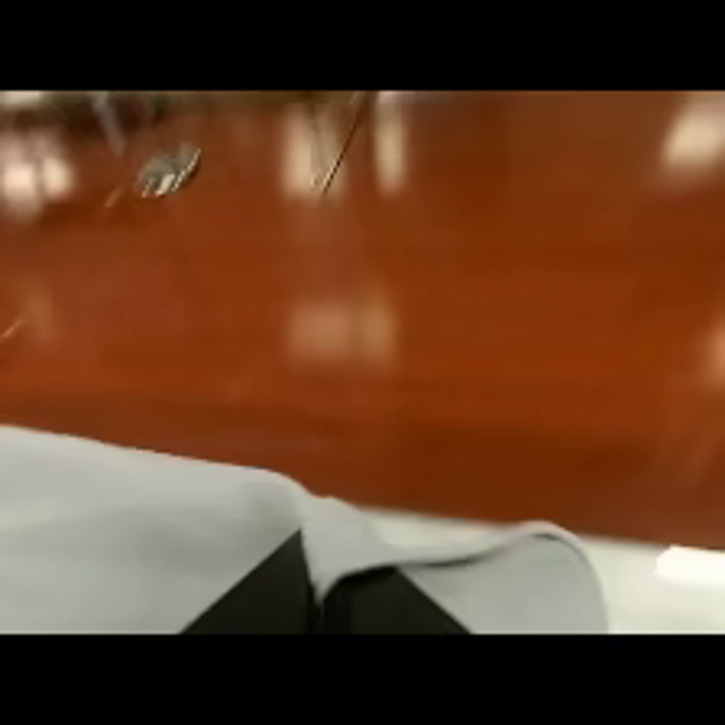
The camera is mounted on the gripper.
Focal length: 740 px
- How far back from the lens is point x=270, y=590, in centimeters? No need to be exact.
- Around 15 cm.
